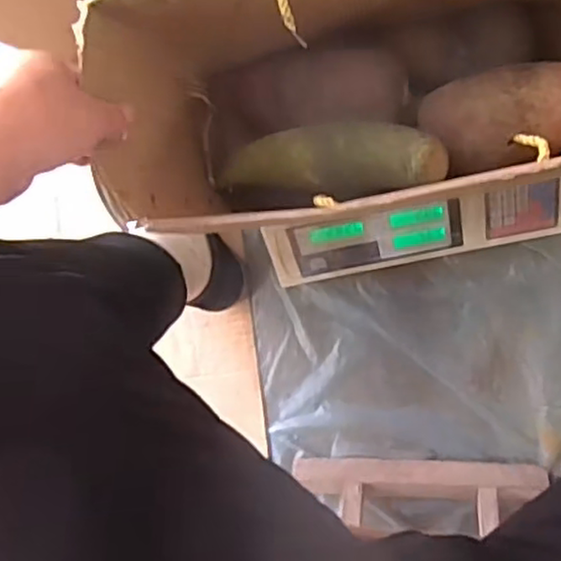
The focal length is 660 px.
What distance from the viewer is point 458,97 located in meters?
0.475

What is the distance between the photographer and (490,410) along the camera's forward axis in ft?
2.385

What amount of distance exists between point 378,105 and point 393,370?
0.330 metres

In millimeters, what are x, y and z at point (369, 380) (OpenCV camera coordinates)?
(100, 108, 740)

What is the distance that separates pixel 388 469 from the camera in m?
0.736

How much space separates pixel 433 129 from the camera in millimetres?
496

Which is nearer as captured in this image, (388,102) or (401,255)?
(388,102)

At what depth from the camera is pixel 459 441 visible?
29.00 inches

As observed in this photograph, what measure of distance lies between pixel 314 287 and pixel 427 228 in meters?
0.147

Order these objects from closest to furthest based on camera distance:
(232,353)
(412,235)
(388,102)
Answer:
(388,102)
(412,235)
(232,353)

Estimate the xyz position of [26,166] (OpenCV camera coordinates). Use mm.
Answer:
(-122, -58, 341)

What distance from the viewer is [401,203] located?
1.213 ft

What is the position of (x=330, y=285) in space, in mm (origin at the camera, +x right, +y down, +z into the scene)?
(58, 5, 747)

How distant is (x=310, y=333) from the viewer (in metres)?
0.752

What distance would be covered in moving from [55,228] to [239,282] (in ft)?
0.773

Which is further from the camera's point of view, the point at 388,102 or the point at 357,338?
the point at 357,338

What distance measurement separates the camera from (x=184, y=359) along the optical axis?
0.779 metres

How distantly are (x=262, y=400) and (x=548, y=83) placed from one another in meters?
0.472

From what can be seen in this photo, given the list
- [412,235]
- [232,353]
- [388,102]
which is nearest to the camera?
[388,102]

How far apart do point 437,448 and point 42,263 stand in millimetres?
508

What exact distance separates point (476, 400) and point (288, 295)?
0.238 meters

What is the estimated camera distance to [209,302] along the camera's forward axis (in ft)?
2.367
